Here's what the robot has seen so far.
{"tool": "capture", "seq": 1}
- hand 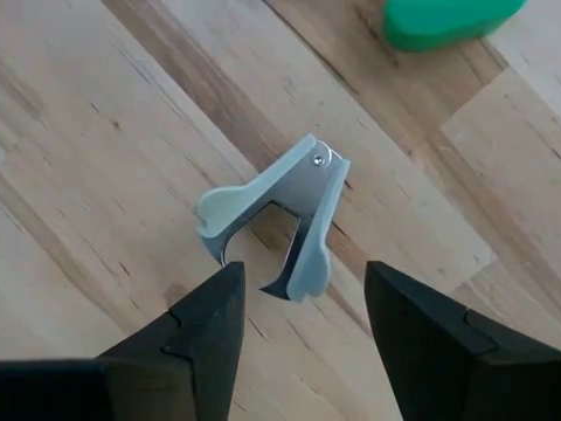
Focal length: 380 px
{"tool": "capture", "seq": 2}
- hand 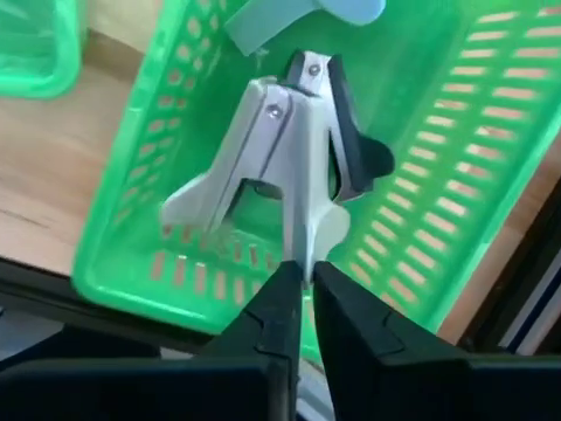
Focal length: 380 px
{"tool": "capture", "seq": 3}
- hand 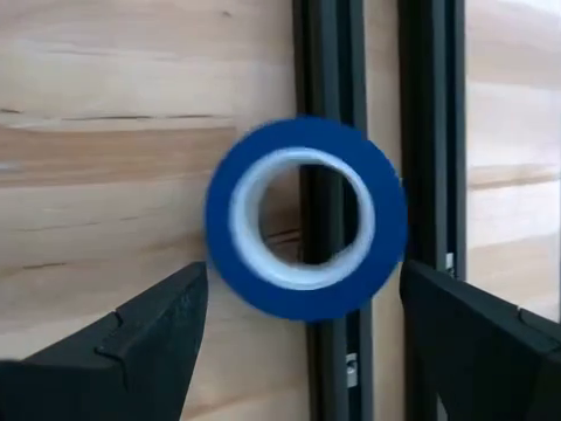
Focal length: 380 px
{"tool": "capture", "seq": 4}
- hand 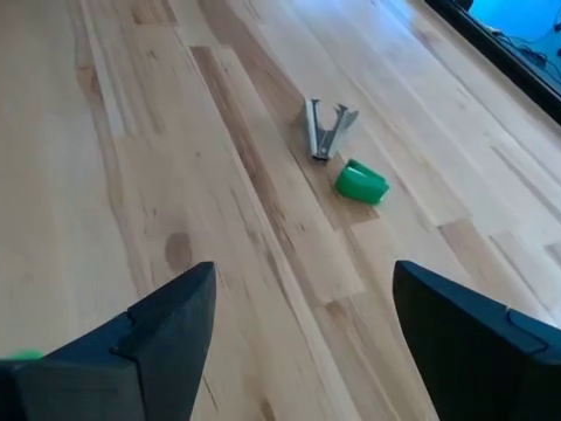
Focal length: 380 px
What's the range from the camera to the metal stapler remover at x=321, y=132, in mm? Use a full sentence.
From the lens, the metal stapler remover at x=321, y=132 is about 318 mm away.
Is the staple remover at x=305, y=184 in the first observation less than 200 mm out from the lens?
Yes.
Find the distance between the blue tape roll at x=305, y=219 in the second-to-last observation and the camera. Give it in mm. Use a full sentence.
The image puts the blue tape roll at x=305, y=219 in the second-to-last observation at a depth of 158 mm.
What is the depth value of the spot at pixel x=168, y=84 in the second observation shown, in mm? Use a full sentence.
The z-distance from the camera to the spot at pixel x=168, y=84 in the second observation shown is 106 mm.
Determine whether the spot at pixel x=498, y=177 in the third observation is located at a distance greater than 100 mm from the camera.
Yes.
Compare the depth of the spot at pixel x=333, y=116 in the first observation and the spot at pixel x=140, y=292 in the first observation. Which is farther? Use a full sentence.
Ranking the spot at pixel x=333, y=116 in the first observation and the spot at pixel x=140, y=292 in the first observation by depth, the farther comes out as the spot at pixel x=140, y=292 in the first observation.
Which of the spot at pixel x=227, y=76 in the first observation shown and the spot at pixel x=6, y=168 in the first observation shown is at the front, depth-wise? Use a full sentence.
Between the spot at pixel x=227, y=76 in the first observation shown and the spot at pixel x=6, y=168 in the first observation shown, the one more in the foreground is the spot at pixel x=227, y=76 in the first observation shown.
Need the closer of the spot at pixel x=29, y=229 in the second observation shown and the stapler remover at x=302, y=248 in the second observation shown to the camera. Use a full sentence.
Of the spot at pixel x=29, y=229 in the second observation shown and the stapler remover at x=302, y=248 in the second observation shown, nearest the camera position is the stapler remover at x=302, y=248 in the second observation shown.
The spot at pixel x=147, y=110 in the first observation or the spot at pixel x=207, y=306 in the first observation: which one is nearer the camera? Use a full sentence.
Measured from the camera, the closer of the spot at pixel x=147, y=110 in the first observation and the spot at pixel x=207, y=306 in the first observation is the spot at pixel x=207, y=306 in the first observation.
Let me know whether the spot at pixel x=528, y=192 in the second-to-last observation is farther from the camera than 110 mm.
Yes.
